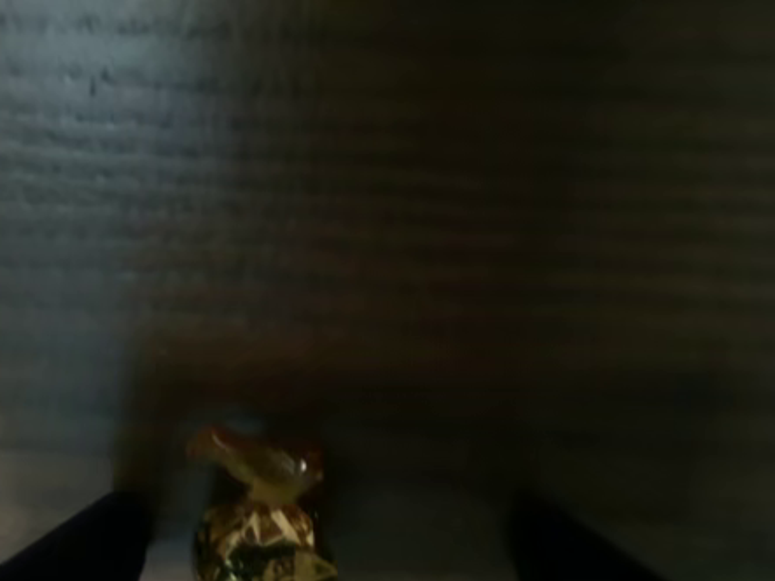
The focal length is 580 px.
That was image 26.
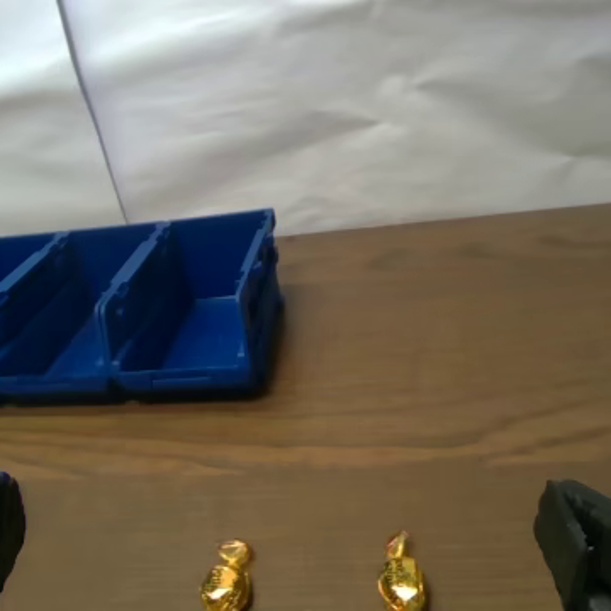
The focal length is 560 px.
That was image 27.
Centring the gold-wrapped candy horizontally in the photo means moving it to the left.
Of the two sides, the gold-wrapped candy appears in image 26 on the left.
